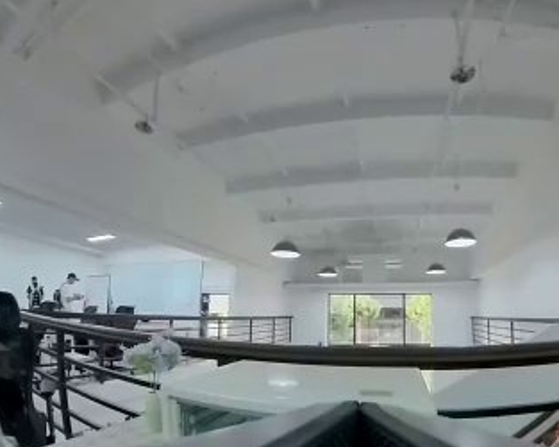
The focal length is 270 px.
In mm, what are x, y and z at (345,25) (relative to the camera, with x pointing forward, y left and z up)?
(2168, -469, 1782)

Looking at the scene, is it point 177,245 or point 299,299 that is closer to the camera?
point 177,245

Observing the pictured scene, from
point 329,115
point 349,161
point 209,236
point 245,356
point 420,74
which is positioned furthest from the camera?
point 209,236

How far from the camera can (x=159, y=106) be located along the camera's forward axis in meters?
3.758

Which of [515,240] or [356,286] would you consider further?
[356,286]

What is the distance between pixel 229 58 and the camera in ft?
9.769

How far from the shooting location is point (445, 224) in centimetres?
540.3

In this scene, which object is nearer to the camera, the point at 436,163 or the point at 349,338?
the point at 436,163

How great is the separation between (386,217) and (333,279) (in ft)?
7.193

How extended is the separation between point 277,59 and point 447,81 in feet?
6.419

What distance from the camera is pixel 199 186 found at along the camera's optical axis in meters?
5.330

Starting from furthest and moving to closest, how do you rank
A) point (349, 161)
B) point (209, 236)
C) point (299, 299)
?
point (299, 299) > point (209, 236) > point (349, 161)

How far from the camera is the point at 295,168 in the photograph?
16.654ft

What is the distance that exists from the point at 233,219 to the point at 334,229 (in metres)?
2.345

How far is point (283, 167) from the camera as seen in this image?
5.078m

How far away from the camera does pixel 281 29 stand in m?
2.349

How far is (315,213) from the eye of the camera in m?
5.992

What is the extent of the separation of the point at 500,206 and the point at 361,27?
14.950 feet

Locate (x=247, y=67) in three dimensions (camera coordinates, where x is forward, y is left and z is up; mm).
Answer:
(3086, 437, 1793)

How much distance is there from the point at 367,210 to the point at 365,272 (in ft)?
5.617

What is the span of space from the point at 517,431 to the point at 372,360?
83.62 inches

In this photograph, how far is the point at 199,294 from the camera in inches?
221.48

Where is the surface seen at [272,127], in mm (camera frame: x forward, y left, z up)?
(3901, 133, 1348)
